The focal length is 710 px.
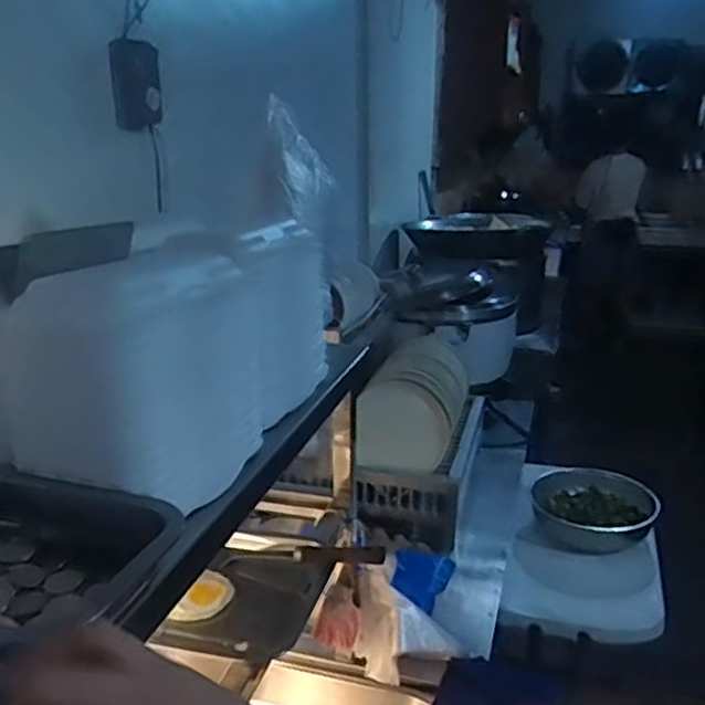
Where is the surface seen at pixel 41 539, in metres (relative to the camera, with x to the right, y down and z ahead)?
(-0.201, 0.121, 0.459)

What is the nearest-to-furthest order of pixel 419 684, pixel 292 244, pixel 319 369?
pixel 292 244
pixel 319 369
pixel 419 684

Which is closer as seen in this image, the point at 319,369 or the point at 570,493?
the point at 319,369

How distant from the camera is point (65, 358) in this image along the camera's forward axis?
46.8 cm

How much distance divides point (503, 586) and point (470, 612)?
6.50 inches

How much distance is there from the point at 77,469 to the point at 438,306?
4.972ft

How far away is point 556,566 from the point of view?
60.54 inches

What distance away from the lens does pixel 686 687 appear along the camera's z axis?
2386mm

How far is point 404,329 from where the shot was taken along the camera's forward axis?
72.95 inches

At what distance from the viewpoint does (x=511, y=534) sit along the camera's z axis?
5.415 ft

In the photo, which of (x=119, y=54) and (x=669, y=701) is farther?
(x=669, y=701)

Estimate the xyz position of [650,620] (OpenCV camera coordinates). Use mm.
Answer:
(569, 512, 1361)

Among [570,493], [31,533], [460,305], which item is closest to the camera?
[31,533]

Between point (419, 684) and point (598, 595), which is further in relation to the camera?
point (598, 595)

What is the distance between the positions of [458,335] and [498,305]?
172 millimetres

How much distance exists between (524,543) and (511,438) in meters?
0.399

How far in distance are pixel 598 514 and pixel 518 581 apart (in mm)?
253

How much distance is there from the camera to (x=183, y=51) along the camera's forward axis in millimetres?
1279

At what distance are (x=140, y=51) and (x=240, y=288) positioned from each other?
758mm

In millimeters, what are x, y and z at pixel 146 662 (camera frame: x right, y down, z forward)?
(-81, 123, 282)

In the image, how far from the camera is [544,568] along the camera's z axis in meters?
1.534

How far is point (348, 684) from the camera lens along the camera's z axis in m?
1.003

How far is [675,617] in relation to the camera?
2.465m
